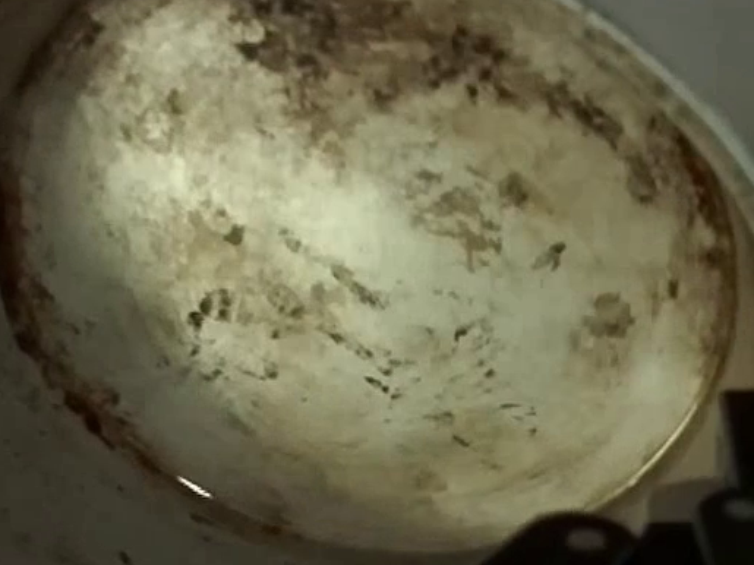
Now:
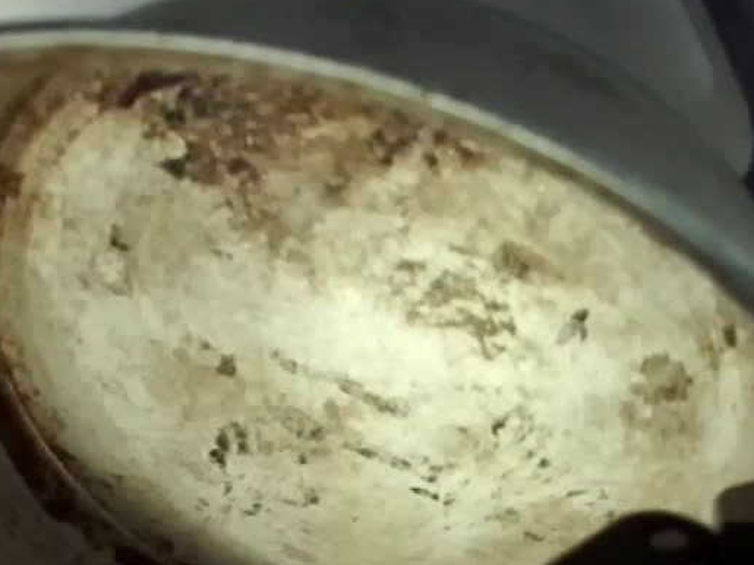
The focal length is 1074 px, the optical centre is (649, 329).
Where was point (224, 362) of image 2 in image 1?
moved
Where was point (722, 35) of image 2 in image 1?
out of view
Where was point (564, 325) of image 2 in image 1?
moved
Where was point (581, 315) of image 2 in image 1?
moved
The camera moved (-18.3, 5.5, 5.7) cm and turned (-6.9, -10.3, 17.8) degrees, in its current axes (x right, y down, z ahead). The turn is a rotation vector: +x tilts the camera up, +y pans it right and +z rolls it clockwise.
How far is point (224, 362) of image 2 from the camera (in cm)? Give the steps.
Same point in image 1: it moved, so can't triangulate
Depth: about 17.9 cm
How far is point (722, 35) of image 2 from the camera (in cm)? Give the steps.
Same point in image 1: out of view, so can't triangulate
Depth: about 17.7 cm
